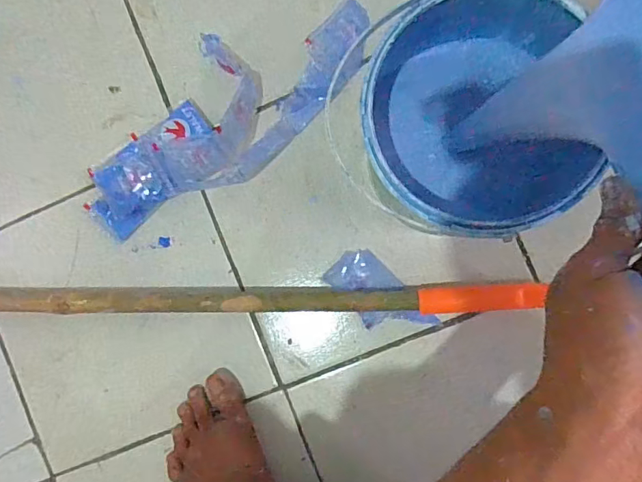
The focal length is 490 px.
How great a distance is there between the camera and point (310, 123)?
55.0 centimetres

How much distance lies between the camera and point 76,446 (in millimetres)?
575

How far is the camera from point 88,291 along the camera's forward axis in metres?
0.547

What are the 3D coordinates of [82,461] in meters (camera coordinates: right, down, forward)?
(-0.282, 0.262, 0.573)

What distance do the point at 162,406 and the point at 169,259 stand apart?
0.571ft

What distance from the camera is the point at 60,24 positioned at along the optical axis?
1.911 ft

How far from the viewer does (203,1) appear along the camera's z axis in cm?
57.7

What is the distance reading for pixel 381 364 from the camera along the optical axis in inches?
21.35

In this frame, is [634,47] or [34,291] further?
[34,291]

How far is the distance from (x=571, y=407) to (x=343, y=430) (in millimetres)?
355

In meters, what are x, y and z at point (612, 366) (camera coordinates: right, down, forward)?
(0.132, 0.057, 0.225)

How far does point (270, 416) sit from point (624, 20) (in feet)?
1.552

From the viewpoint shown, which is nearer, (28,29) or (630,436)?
(630,436)

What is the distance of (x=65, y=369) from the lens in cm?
57.3

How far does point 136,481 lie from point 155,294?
0.228 m

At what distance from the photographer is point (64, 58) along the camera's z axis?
1.921ft

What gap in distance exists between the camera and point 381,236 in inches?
21.35

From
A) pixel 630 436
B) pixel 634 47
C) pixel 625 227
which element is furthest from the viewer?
pixel 634 47

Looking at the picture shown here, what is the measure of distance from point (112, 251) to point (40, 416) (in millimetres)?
214

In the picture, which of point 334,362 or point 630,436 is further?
point 334,362

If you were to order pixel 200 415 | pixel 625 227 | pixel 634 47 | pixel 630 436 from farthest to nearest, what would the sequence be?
pixel 200 415, pixel 634 47, pixel 625 227, pixel 630 436

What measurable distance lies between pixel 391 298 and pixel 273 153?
0.205 m

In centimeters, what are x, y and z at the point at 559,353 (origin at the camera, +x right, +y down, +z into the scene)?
(11.4, 5.4, 23.7)
